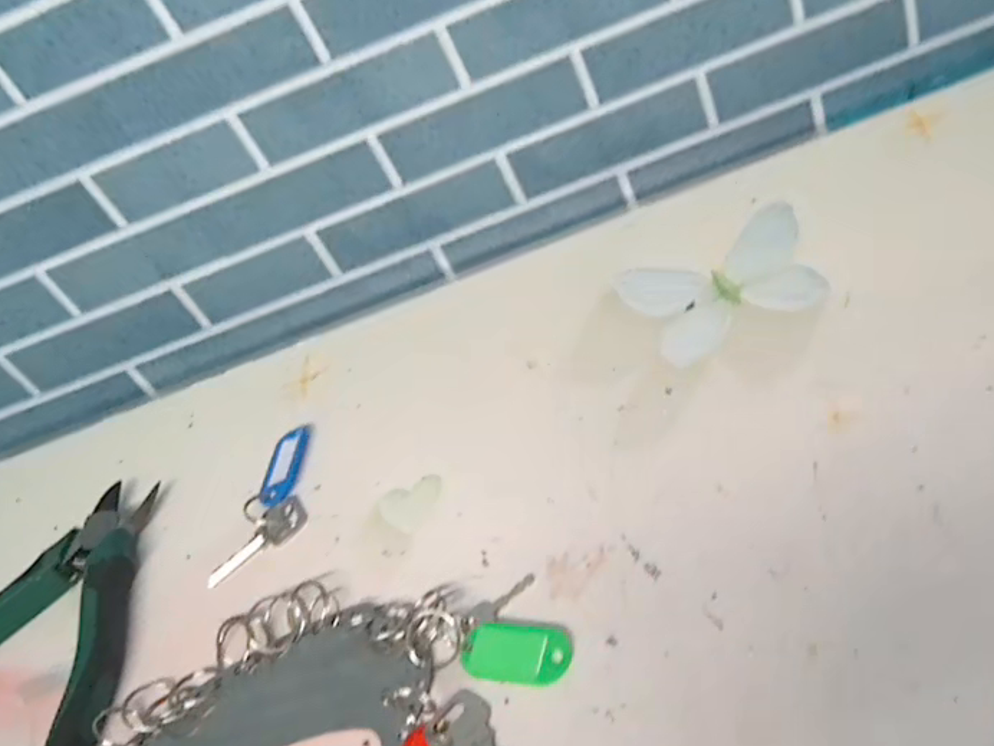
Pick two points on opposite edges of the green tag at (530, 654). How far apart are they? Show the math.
Real size ≈ 4.6 cm
Edges: (465, 648), (571, 659)
Size in the image = √((571 - 465)² + (659 - 648)²) = 107 px
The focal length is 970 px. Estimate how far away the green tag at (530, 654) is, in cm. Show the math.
Depth = focal length · real size / size in the image = 970 · 4.6 / 107 = 41.7 cm
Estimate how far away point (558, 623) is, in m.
0.405
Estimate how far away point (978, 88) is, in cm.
54.4
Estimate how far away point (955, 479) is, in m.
0.389
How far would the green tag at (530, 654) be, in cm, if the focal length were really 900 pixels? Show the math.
Depth = focal length · real size / size in the image = 900 · 4.6 / 107 = 38.7 cm
